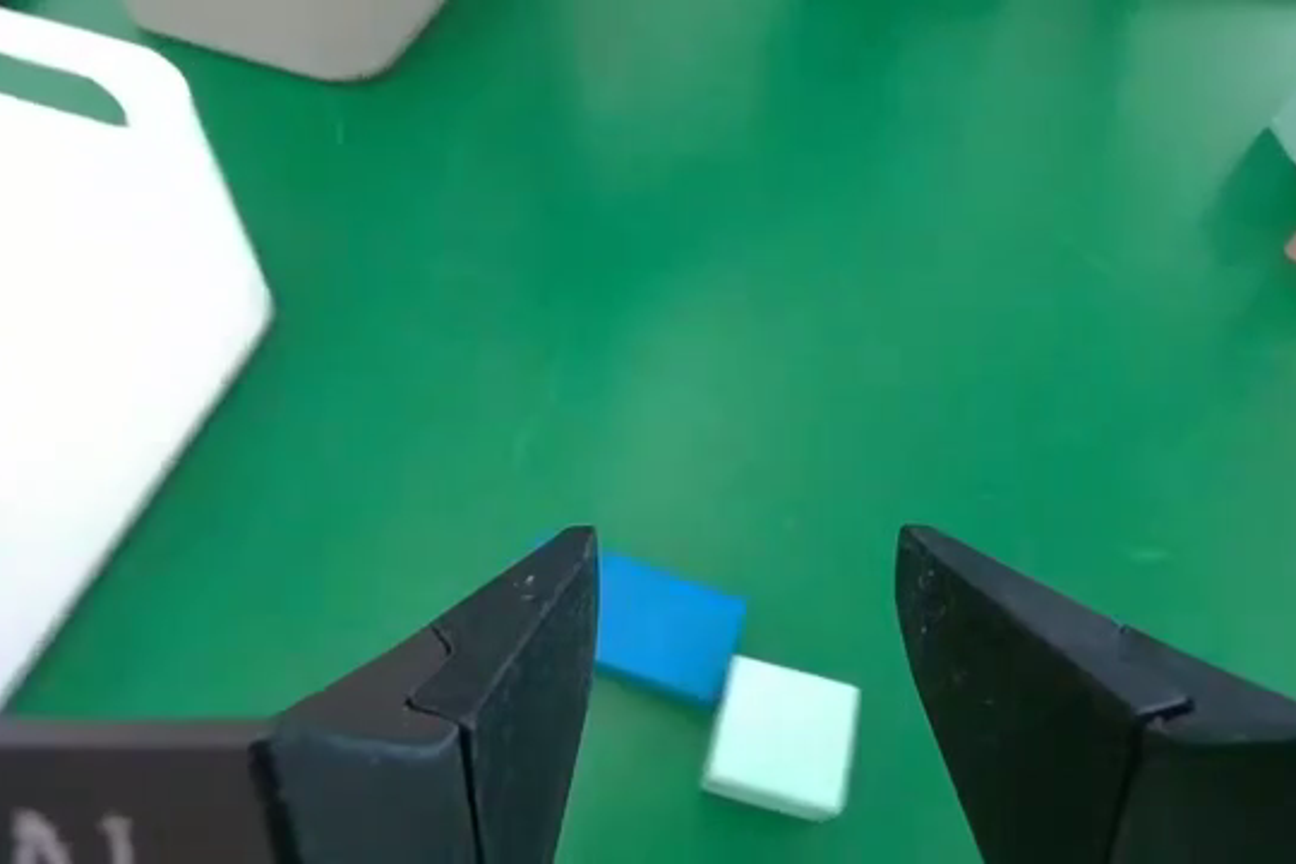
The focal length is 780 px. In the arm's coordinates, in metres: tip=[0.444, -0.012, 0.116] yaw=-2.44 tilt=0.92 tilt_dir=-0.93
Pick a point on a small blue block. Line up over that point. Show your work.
Small blue block: pixel (666, 639)
Spot straight below the gripper: (684, 741)
Gap right in the picture ≈ -0.006 m
Gap up in the picture ≈ 0.022 m
Picture right, in the arm's axes = (cos(yaw), sin(yaw)) = (cos(-2.44), sin(-2.44)) = (-0.764, -0.645)
Picture up, in the arm's axes = (-sin(yaw), cos(yaw)) = (0.645, -0.764)
Move = gap right × picture right + gap up × picture up = -0.006 × (-0.764, -0.645) + 0.022 × (0.645, -0.764) = (0.019, -0.013) m
Target = tip + move = (0.444, -0.012) + (0.019, -0.013) = (0.463, -0.025) m
Length of the move = √(0.019² + (-0.013)²) = 0.023 m
Lined up already (within 0.02 m)? 0.023 ≥ 0.02, so no
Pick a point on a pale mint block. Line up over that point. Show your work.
Pale mint block: pixel (783, 735)
Spot straight below the gripper: (684, 741)
Gap right in the picture ≈ 0.020 m
Gap up in the picture ≈ -0.004 m
Picture right, in the arm's axes = (cos(yaw), sin(yaw)) = (cos(-2.44), sin(-2.44)) = (-0.764, -0.645)
Picture up, in the arm's axes = (-sin(yaw), cos(yaw)) = (0.645, -0.764)
Move = gap right × picture right + gap up × picture up = 0.020 × (-0.764, -0.645) + (-0.004) × (0.645, -0.764) = (-0.018, -0.010) m
Target = tip + move = (0.444, -0.012) + (-0.018, -0.010) = (0.426, -0.022) m
Length of the move = √((-0.018)² + (-0.010)²) = 0.021 m
Lined up already (within 0.02 m)? 0.021 ≥ 0.02, so no
